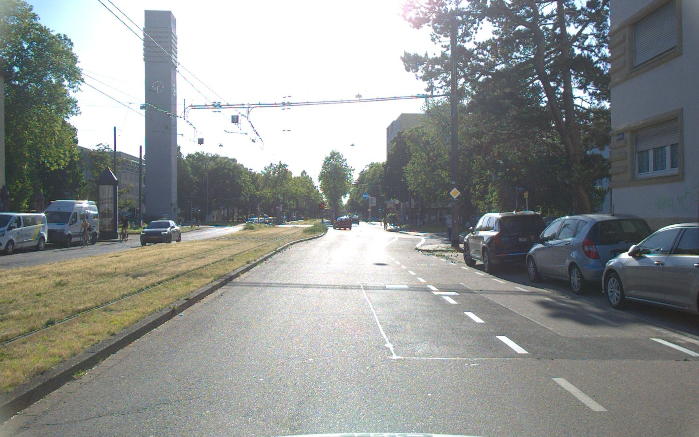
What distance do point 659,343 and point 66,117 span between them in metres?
64.8

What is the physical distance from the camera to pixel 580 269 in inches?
473

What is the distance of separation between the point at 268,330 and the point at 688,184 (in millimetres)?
12403

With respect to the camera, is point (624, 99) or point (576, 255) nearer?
point (576, 255)

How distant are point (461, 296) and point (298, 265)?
8.18 m

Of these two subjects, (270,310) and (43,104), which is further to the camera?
(43,104)

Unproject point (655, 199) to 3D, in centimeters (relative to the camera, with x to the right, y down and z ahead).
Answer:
(856, -42, 1674)

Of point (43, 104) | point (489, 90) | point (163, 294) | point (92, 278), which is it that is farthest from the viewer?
point (43, 104)

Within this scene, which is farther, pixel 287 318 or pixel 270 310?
pixel 270 310

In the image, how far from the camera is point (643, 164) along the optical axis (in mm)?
17931

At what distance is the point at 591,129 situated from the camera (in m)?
30.1

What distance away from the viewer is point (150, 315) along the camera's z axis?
8.31 metres

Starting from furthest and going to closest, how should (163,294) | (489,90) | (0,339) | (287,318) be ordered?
(489,90) > (163,294) > (287,318) > (0,339)

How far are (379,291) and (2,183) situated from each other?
4456cm

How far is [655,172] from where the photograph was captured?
56.1ft

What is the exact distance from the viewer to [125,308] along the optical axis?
889 cm

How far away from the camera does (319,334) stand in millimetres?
7773

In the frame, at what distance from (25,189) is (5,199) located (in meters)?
30.9

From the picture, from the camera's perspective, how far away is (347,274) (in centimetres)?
1610

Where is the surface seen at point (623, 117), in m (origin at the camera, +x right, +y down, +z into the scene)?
(8.45, -2.93, 18.49)

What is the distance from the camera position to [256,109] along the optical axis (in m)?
29.9

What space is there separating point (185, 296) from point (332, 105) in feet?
67.6

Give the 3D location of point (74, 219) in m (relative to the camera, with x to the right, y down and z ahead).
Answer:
(-18.10, 0.29, 37.92)
